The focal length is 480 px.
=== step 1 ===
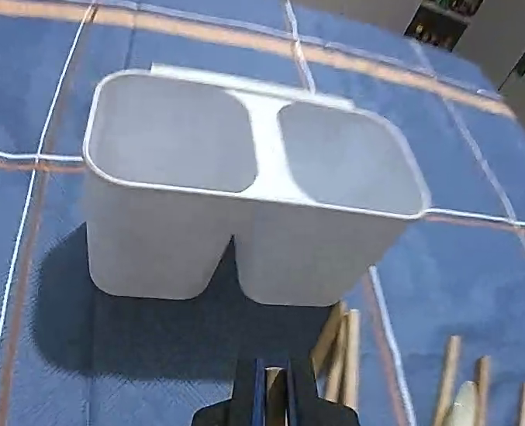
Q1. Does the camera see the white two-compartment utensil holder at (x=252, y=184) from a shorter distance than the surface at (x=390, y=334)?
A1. yep

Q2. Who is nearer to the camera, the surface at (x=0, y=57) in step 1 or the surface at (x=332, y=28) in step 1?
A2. the surface at (x=0, y=57) in step 1

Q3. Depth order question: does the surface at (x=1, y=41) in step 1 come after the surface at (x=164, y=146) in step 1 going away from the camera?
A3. yep

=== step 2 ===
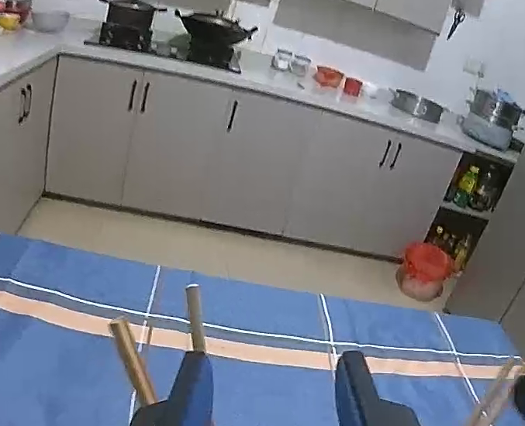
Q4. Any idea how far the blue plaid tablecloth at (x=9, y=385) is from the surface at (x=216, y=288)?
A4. about 0.286 m

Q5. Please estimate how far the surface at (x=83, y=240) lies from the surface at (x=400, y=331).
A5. about 1.630 m

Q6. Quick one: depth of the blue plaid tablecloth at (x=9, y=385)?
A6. about 0.359 m

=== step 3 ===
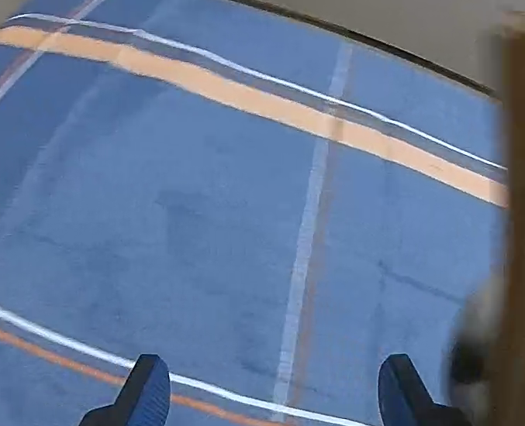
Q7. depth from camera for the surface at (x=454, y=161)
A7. about 0.354 m

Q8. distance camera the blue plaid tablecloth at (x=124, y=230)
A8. about 0.245 m

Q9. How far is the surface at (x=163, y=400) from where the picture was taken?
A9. about 0.110 m

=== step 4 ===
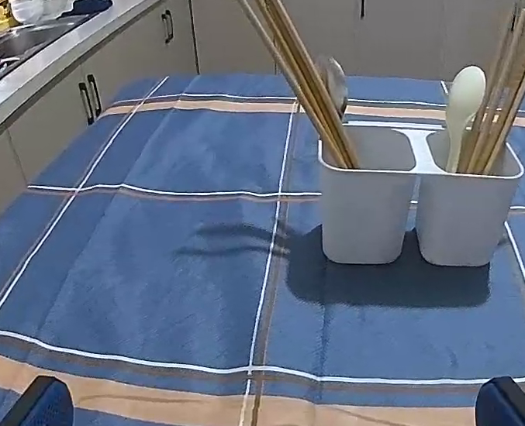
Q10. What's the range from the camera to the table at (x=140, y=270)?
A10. about 0.387 m

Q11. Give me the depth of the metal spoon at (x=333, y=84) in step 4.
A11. about 0.368 m

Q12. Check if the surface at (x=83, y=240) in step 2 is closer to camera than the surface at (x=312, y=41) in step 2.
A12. yep

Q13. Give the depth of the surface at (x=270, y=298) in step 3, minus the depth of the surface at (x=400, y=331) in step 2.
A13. -0.357 m

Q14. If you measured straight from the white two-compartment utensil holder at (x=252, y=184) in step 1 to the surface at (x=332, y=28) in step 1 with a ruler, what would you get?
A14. about 0.420 m

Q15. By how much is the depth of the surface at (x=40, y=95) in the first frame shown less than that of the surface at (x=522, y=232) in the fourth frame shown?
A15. 0.084 m

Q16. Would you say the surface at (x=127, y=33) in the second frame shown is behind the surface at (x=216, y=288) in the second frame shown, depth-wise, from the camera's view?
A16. yep

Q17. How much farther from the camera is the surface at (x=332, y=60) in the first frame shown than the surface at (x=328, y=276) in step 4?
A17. 0.111 m

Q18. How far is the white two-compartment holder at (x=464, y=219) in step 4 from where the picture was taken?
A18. about 0.335 m

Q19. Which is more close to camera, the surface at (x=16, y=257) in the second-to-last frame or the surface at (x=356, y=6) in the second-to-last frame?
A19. the surface at (x=16, y=257) in the second-to-last frame

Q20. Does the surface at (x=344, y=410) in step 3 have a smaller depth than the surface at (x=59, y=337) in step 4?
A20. yep

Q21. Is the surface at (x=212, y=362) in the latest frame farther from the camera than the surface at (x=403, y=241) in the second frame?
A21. nope

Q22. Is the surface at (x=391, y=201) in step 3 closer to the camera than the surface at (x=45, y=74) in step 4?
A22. yep

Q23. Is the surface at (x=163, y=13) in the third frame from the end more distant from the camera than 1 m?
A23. yep

